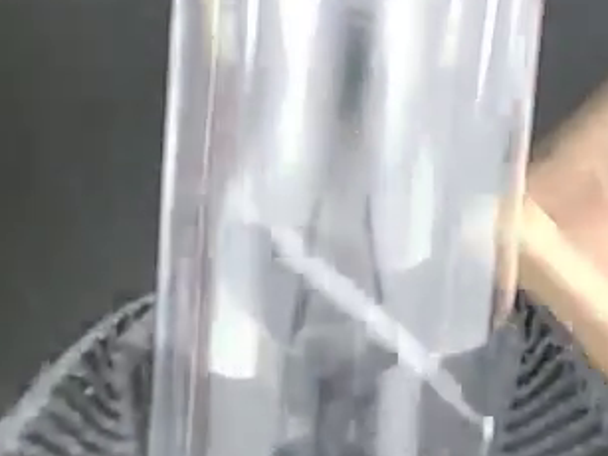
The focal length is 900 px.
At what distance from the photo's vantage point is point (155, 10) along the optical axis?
0.240 meters

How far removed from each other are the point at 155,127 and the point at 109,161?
15 mm

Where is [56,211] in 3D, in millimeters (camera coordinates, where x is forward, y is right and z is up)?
(239, -64, 5)

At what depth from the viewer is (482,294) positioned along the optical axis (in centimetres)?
11.1

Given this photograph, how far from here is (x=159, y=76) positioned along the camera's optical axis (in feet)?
0.786

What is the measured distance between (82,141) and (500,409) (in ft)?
0.530

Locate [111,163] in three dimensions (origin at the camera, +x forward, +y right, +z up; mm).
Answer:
(239, -50, 17)

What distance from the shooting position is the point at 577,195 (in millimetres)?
243

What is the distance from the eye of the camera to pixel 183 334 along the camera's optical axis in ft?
0.355

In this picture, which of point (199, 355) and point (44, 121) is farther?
point (44, 121)

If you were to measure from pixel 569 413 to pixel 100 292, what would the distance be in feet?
0.531

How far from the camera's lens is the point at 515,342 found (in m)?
0.115

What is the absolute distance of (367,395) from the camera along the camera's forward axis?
107 mm

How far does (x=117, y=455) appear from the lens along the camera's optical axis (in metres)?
0.099

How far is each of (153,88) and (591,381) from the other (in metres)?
0.164

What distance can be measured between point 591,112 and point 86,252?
14.1 cm

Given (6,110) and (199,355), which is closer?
(199,355)

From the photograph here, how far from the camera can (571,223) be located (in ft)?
0.801

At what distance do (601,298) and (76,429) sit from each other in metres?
0.126

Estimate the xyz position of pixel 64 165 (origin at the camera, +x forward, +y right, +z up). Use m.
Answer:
(0.239, -0.062, 0.016)
